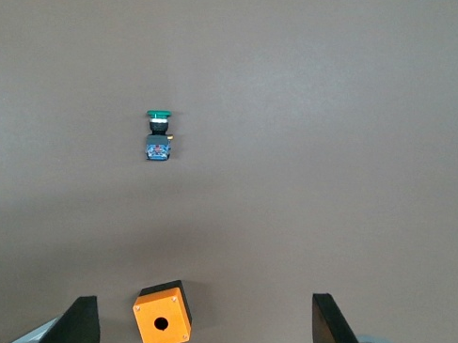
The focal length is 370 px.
How do I reposition the tool tip sideways and up or down so it's aimed at the green-capped switch at (158, 136), in inches? Answer: Left by 3.8 in, up by 2.5 in.
With 10 in more along my pointing direction, would I still be short of the green-capped switch at (158, 136)? Reply YES or NO. Answer: YES.
